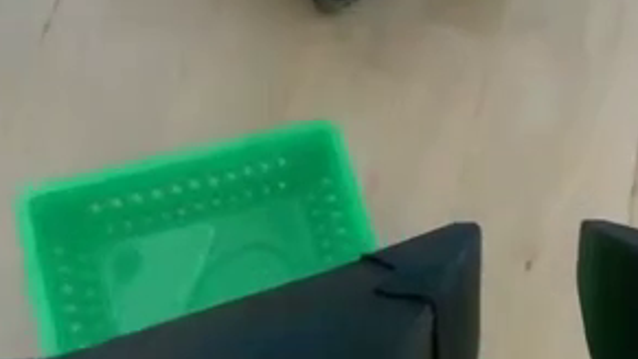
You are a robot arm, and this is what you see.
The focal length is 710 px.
What is the depth value of point (40, 167), in cm? No need to be exact. Leave out the unit. -> 34
Give me the depth of point (172, 99). (Unit: cm) No need to be exact. Leave out the unit. -> 35
how far away is point (441, 187) from the camera in this shot
(Unit: cm) No need to be exact. Leave out the unit. -> 36
Which is the closer of the two, point (121, 171) or point (305, 117)? -> point (121, 171)
Has point (402, 263) got more than 20cm of space between it and the camera? -> no
How far does the camera sit from point (277, 101), in cm? No need to be exact. Leave out the unit. -> 35
How far are point (172, 99) and point (277, 101) from each other, in cm? No need to be exact. Leave out the unit. -> 5
